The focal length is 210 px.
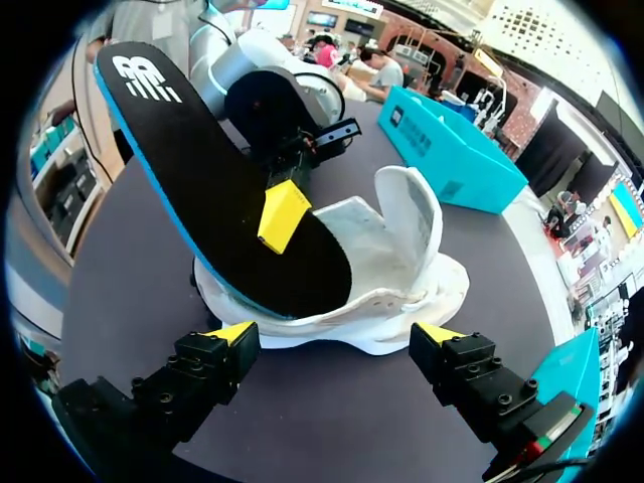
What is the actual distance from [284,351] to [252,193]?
0.152m

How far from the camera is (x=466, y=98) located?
13.360 ft

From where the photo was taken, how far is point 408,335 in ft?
0.607

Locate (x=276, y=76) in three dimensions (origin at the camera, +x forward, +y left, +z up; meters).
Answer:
(0.123, 0.047, 0.136)

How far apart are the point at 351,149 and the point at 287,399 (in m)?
0.451

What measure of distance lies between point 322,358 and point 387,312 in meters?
0.100

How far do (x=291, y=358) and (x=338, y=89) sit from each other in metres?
0.330

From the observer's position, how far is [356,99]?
1.541m

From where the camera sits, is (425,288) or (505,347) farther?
(505,347)

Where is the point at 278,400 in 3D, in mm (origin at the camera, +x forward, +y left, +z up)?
(156, 54, -144)

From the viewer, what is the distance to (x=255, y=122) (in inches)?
5.96

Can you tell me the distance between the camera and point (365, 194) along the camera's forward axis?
1.134 ft

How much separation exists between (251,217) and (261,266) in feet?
0.089

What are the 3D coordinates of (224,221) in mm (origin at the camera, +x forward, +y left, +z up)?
(93, 54, 12)

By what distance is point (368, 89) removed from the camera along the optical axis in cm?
144.9

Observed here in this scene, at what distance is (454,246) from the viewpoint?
33.4 cm

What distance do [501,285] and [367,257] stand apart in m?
0.339

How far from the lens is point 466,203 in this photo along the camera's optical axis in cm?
40.8

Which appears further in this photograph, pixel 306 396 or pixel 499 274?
pixel 499 274

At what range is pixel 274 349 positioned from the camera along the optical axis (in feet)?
0.605

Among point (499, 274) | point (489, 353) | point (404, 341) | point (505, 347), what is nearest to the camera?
point (489, 353)

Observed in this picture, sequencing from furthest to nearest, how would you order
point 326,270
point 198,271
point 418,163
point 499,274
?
1. point 418,163
2. point 499,274
3. point 326,270
4. point 198,271

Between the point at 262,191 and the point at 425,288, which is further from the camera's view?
the point at 425,288
